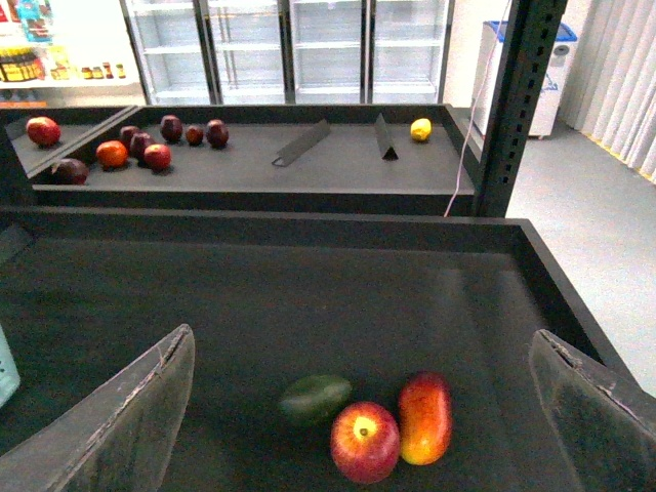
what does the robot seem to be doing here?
it looks like it's picking or sorting produce-like items in dark bins.
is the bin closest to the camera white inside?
no, the inside of the nearest bin is dark, almost black.
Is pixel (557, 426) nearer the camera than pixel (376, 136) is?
yes
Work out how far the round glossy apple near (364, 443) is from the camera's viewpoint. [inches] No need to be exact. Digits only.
17
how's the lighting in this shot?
bright background, darker up front
